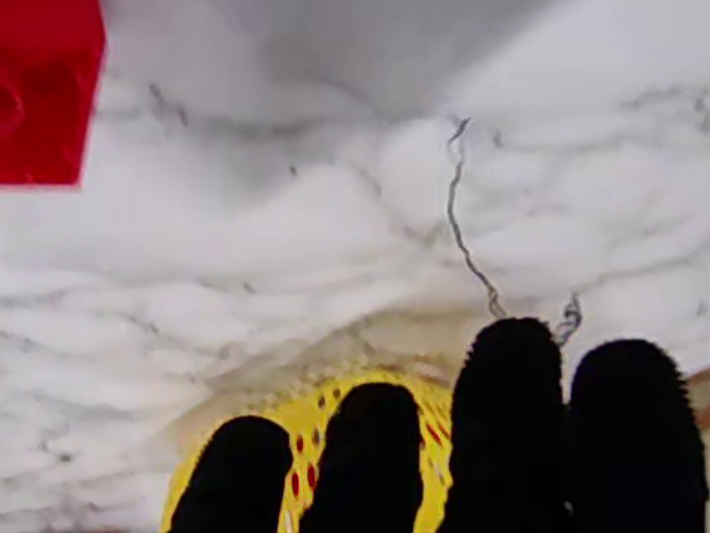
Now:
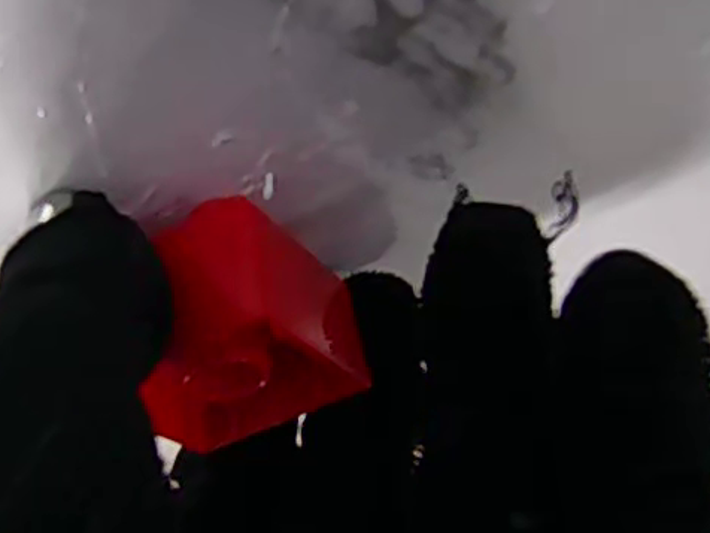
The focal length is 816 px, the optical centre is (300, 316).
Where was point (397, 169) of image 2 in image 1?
out of view
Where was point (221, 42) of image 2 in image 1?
out of view
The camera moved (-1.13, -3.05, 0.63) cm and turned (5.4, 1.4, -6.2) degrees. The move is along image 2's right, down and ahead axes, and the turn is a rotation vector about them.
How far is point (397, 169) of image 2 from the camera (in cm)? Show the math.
Match in image 1: out of view, so can't triangulate
Depth: about 11.6 cm
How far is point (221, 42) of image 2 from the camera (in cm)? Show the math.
Match in image 1: out of view, so can't triangulate
Depth: about 9.3 cm
